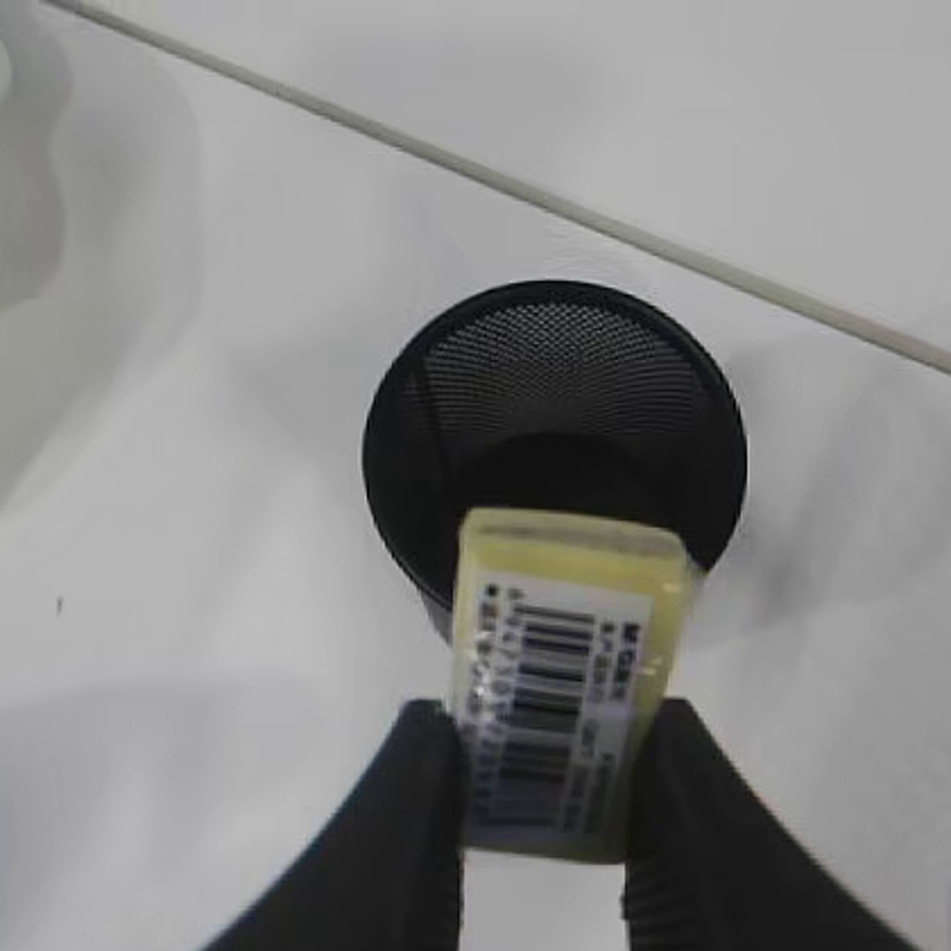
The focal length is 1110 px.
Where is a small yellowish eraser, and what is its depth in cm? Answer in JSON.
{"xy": [573, 601], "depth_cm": 10.5}
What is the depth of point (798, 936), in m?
0.075
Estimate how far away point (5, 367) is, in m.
0.359
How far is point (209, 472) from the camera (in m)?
0.348
